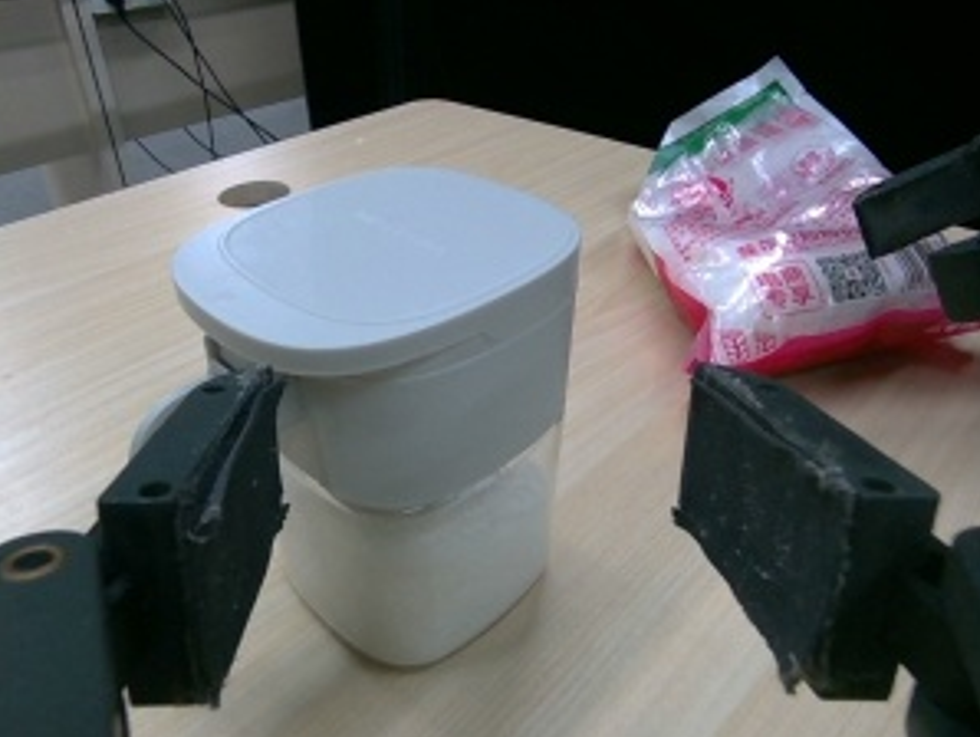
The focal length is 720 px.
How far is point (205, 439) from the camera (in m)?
0.08
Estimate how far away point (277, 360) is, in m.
0.14
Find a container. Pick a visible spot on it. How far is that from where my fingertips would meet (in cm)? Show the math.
Where the fingertips would meet: at (488, 410), depth ~ 11.4 cm
Container: at (386, 287), depth ~ 14.7 cm
Ahead = object depth - fingertip depth = 14.7 - 11.4 = 3.3 cm
Right of the fingertips ~ -1.8 cm
Down from the fingertips ~ -2.3 cm
Straight-line distance = sqrt(ahead**2 + right**2 + down**2) = sqrt(3.3**2 + (-1.8)**2 + (-2.3)**2) = 4.4 cm
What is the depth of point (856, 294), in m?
0.28
